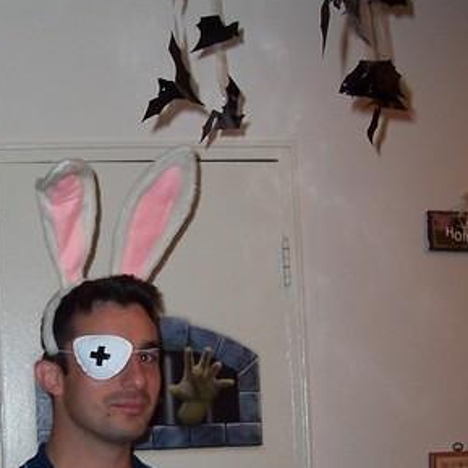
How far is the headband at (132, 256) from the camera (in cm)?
168.0
